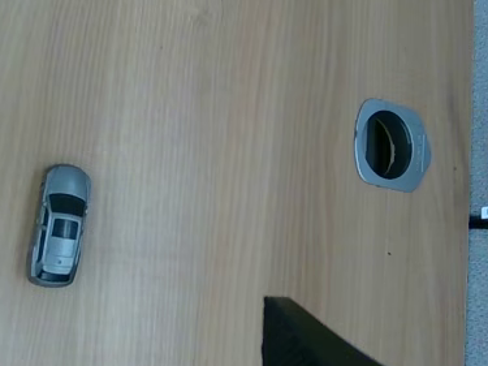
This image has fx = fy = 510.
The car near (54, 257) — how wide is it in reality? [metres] 0.026 metres
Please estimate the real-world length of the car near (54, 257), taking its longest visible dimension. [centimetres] 6.7 centimetres
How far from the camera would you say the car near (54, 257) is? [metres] 0.270 metres
